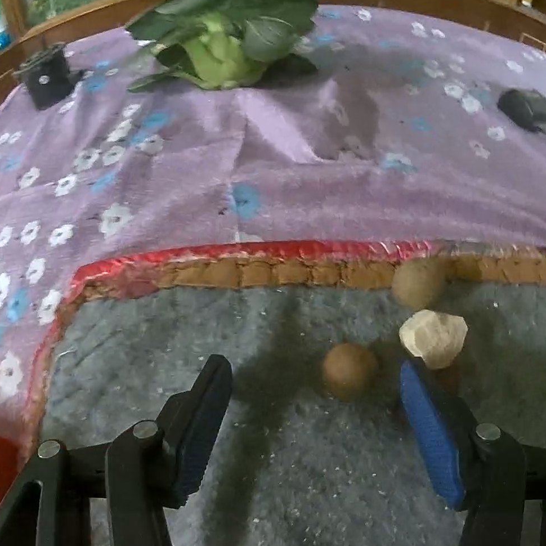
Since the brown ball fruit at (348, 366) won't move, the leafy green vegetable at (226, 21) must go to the right in the image to meet it.
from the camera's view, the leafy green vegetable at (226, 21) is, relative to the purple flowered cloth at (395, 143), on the left.
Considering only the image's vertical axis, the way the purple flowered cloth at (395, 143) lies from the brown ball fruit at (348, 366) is up.
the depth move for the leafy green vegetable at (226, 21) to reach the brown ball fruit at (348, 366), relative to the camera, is closer
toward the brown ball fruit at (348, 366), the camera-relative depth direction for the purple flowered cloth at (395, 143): closer
